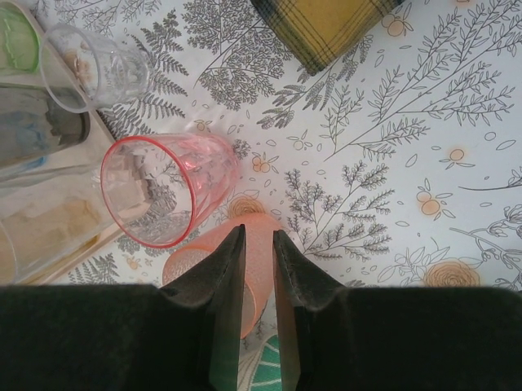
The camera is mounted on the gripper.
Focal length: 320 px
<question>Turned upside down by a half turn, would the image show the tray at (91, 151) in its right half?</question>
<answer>yes</answer>
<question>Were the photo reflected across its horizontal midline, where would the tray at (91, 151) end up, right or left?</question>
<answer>left</answer>
